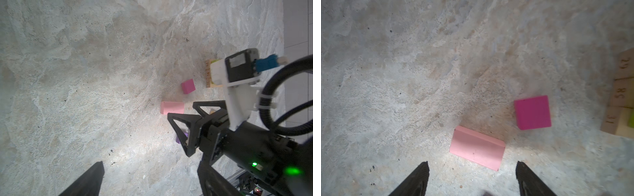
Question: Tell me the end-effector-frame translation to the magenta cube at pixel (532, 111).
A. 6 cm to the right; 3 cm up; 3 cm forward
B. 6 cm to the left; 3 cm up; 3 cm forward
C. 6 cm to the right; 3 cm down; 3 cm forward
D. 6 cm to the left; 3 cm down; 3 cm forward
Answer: A

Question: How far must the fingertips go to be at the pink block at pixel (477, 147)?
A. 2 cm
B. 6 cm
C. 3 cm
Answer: C

